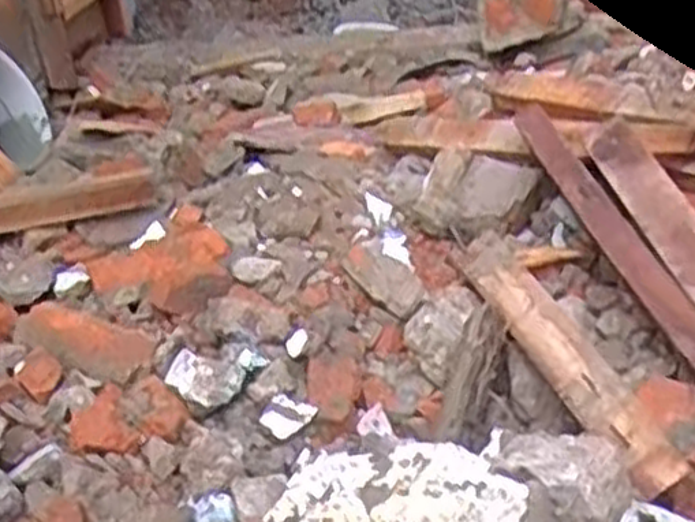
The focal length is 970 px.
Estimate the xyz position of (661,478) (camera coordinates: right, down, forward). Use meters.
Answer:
(0.266, 0.184, 0.828)

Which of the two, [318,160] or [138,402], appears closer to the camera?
[138,402]

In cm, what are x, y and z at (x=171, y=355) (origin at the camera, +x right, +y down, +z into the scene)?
(-19.3, 10.4, 106.3)

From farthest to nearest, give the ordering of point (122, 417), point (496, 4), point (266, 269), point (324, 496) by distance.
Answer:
point (496, 4)
point (266, 269)
point (122, 417)
point (324, 496)

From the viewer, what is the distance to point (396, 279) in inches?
44.38

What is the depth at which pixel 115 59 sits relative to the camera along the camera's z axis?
2.237 meters

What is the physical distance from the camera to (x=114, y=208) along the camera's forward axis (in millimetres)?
1275

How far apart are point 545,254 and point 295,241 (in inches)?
11.87

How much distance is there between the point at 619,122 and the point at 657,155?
0.077m

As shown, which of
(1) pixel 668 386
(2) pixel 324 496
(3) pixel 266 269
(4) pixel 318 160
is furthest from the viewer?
(4) pixel 318 160

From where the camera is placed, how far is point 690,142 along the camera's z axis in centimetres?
108.3

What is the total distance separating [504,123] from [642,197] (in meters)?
0.306

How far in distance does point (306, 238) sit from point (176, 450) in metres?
0.341

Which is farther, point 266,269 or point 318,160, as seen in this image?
point 318,160

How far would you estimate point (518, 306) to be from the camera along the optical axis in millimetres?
1009

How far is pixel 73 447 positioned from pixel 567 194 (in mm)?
599

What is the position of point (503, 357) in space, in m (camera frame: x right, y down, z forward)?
(0.162, 0.100, 1.014)

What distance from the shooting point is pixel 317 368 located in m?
1.031

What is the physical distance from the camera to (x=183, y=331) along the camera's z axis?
108.9cm

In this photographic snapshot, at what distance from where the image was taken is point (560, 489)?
30.36 inches

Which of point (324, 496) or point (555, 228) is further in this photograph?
point (555, 228)

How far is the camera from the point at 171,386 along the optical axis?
102.9cm

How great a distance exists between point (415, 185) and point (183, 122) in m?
0.765
